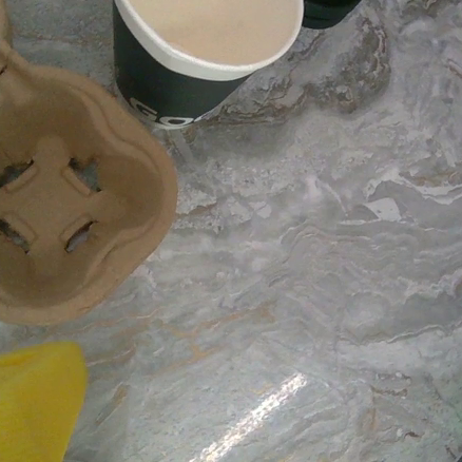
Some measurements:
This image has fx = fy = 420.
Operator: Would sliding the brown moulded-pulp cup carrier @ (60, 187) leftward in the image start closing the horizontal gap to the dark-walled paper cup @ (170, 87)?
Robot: No
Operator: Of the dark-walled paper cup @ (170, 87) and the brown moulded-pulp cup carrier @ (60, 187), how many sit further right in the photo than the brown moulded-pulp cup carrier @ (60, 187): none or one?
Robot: One
